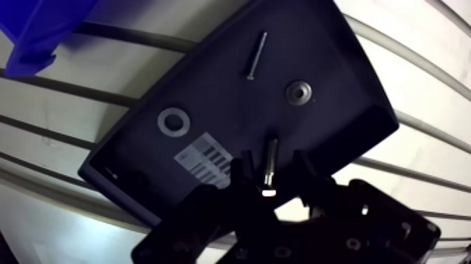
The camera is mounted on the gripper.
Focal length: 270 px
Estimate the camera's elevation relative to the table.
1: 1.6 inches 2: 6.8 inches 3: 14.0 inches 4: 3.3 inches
2: 6.8 inches
